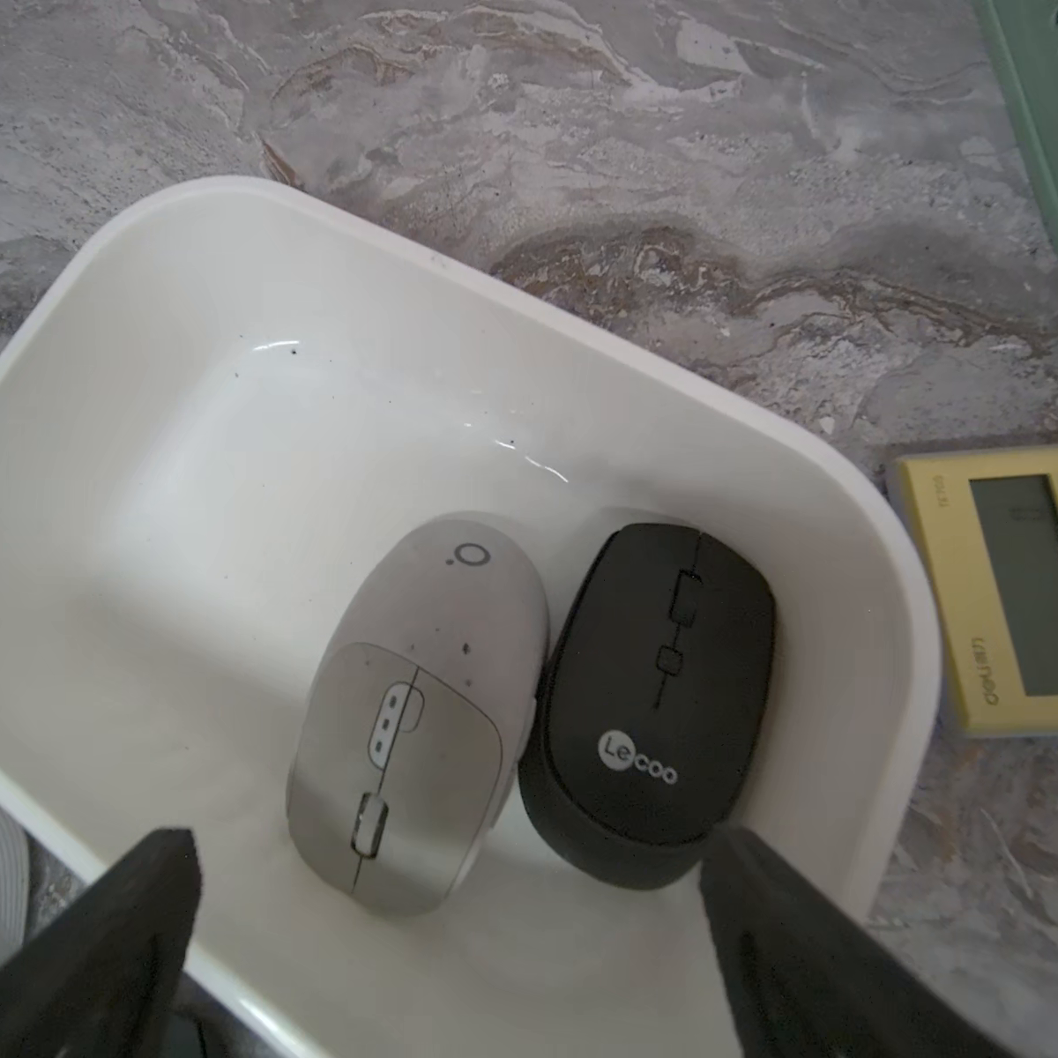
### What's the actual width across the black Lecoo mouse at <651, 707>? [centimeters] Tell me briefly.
Close to 6.0 cm.

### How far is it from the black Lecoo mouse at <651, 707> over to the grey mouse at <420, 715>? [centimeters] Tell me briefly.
Estimated: 6.3 cm.

